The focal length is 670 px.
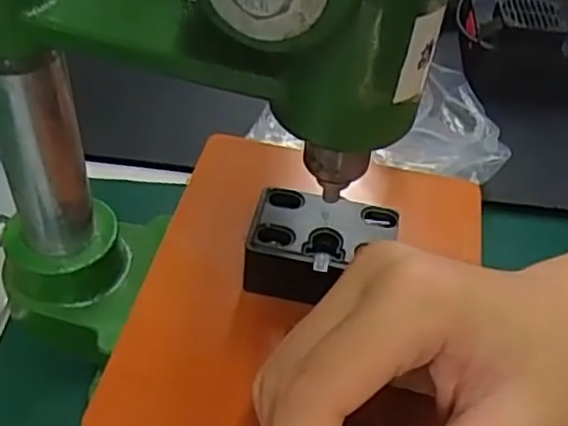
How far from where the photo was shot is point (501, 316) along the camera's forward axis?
0.590 feet

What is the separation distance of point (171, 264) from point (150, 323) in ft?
0.087

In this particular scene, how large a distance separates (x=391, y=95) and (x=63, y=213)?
5.52 inches

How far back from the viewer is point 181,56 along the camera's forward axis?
18.8cm

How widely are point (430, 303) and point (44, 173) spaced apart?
0.147 m

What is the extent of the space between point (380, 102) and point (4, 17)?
10.5cm

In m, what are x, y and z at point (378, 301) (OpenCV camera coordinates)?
(0.024, 0.023, 0.171)

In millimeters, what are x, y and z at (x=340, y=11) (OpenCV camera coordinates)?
(13, -47, 158)

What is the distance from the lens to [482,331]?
0.175m

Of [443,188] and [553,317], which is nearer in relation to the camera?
[553,317]

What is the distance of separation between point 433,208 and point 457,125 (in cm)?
9.5

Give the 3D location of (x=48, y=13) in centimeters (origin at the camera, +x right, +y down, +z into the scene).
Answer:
(-6.4, -5.4, 18.9)

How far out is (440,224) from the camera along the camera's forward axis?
31.8 cm

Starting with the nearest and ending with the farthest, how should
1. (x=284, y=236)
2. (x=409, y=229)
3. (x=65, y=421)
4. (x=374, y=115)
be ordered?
(x=374, y=115) → (x=284, y=236) → (x=65, y=421) → (x=409, y=229)

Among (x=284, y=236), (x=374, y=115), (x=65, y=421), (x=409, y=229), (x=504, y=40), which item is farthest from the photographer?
(x=504, y=40)

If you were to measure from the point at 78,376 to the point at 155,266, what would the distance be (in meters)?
0.063

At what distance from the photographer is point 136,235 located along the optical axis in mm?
304

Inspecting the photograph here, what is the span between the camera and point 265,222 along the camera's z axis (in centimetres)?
25.8

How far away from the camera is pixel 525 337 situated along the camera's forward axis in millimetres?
182

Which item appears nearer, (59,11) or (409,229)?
(59,11)

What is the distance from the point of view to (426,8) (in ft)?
0.535

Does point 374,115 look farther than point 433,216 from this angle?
No

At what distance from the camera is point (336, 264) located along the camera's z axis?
242 millimetres
